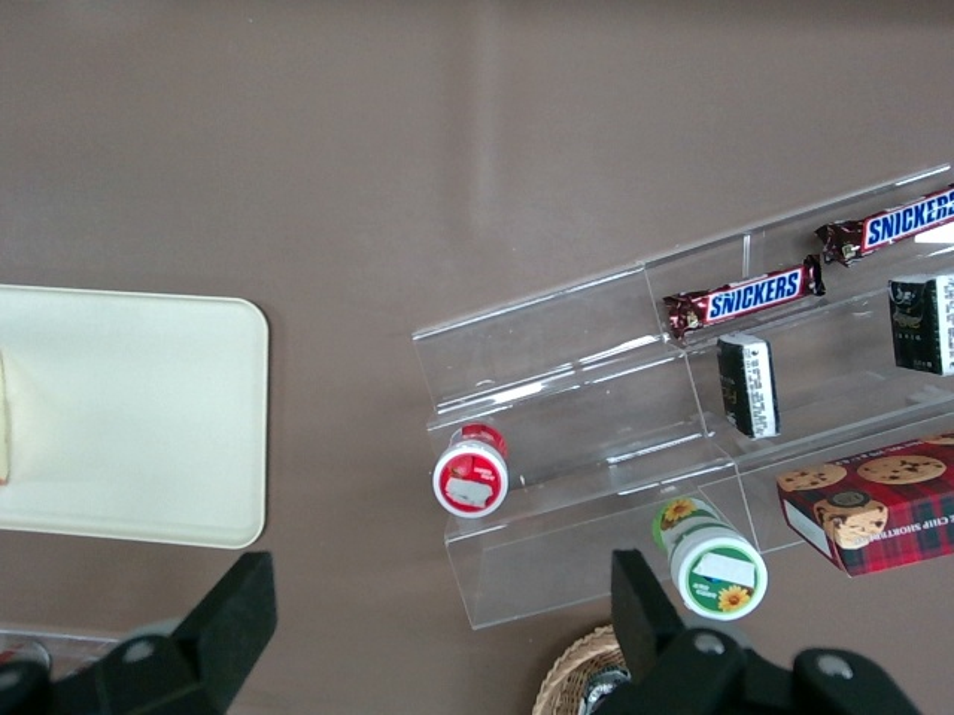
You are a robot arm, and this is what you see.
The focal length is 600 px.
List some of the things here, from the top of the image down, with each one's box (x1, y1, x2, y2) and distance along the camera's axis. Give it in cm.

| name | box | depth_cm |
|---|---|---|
| clear plastic organizer | [413, 164, 954, 627] | 56.9 |
| Snickers candy bar | [663, 255, 826, 340] | 48.1 |
| small black box | [717, 334, 780, 438] | 42.3 |
| wicker basket | [532, 626, 626, 715] | 58.2 |

